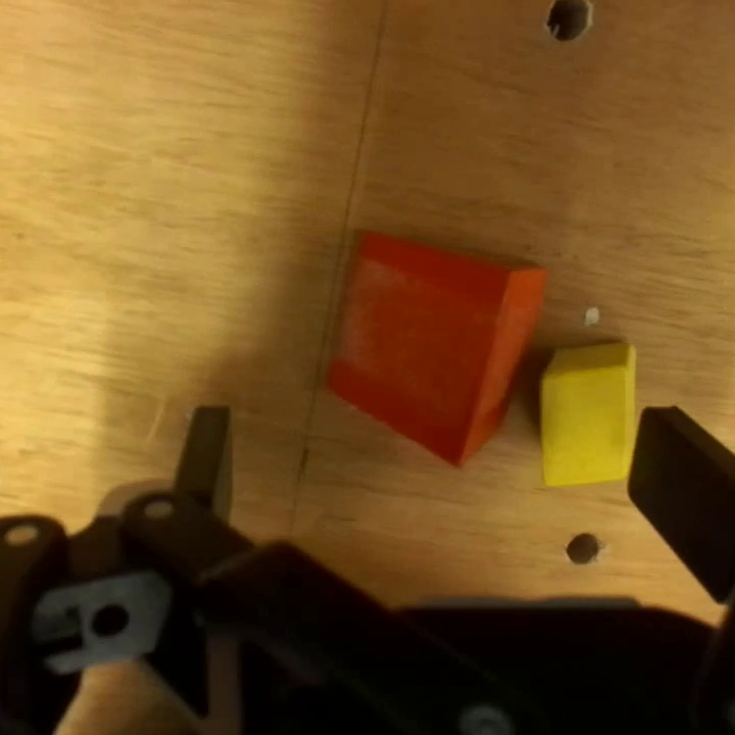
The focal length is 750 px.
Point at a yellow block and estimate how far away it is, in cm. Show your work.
Position in the image: (586, 421)
Endpoints: (587, 345), (589, 484)
Span in pixels = √((589 - 587)² + (484 - 345)²) = 139 px
Physical span ≈ 3.3 cm
Depth = focal length × physical span / span in pixels = 750 × 3.3 / 139 = 17.8 cm
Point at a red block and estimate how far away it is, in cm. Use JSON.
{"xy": [429, 342], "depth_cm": 15.6}
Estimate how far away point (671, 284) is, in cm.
18.4
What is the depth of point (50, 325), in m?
0.176
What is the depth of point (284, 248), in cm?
17.5
